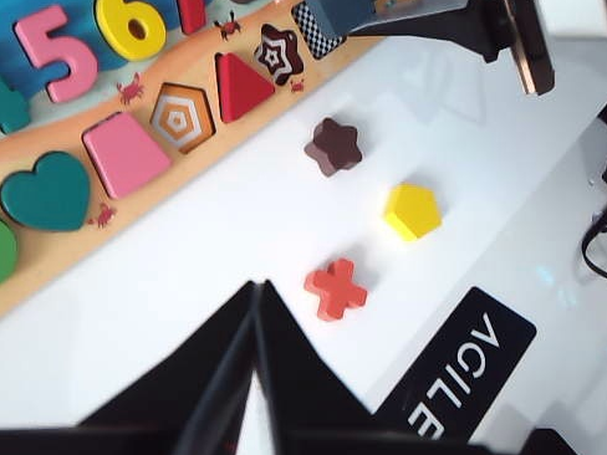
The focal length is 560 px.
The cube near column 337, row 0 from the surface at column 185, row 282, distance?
16.7 cm
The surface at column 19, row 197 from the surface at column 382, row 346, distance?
22.1 cm
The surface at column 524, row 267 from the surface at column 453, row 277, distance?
12.3 cm
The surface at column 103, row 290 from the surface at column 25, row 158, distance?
7.4 cm
